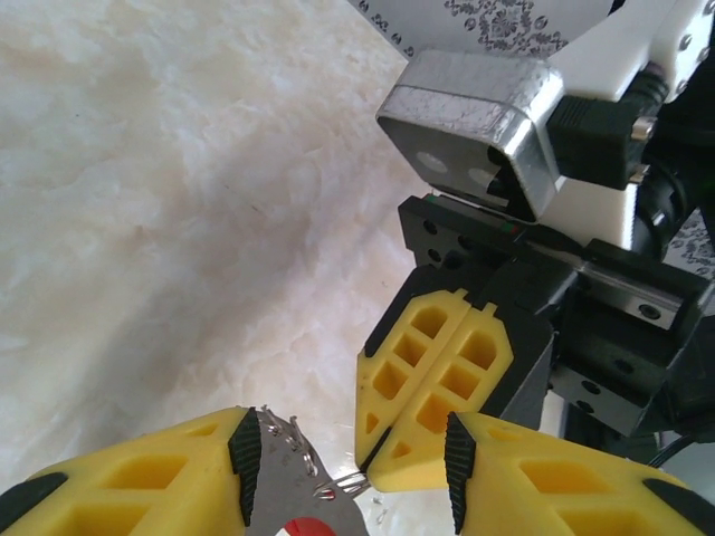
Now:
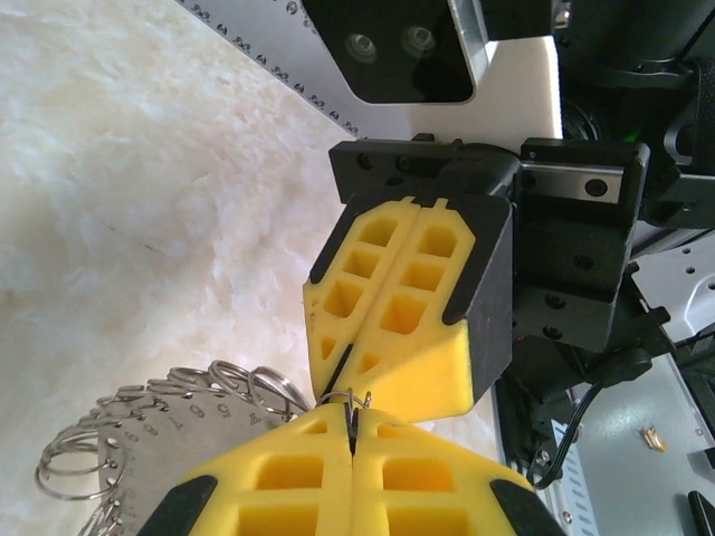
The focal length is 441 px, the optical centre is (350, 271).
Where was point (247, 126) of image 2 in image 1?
[366, 105]
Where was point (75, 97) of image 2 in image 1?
[218, 66]
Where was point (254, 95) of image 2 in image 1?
[379, 75]
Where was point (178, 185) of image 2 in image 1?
[290, 155]
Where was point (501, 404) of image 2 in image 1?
[569, 428]
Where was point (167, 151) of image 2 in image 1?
[287, 122]
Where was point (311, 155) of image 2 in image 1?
hidden
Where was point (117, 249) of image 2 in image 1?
[228, 205]
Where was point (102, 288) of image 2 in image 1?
[209, 237]
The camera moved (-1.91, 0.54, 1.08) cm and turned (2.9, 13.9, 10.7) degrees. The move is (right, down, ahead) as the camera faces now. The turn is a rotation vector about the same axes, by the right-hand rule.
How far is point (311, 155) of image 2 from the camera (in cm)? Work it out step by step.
Same point in image 1: hidden, so can't triangulate
Estimated depth: about 45.7 cm
